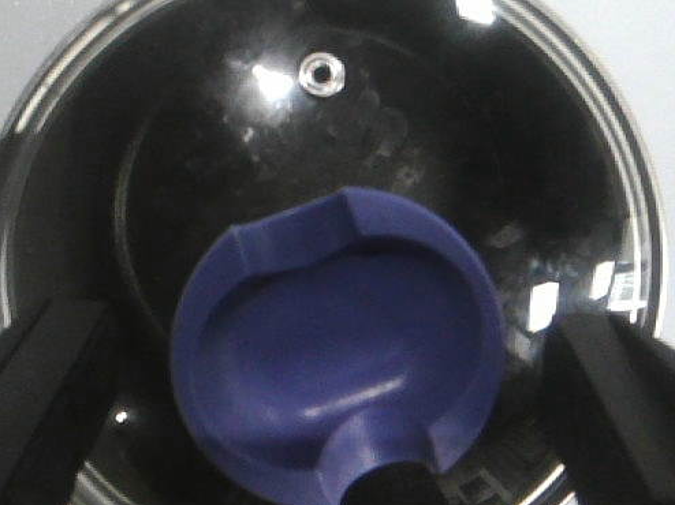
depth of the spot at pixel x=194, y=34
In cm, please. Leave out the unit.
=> 15.7
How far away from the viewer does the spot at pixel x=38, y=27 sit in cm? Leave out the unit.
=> 23.2
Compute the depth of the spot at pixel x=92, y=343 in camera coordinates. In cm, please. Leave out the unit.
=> 9.5
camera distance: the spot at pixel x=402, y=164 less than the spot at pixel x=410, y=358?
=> no
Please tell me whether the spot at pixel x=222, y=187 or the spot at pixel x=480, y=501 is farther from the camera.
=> spot at pixel x=222, y=187
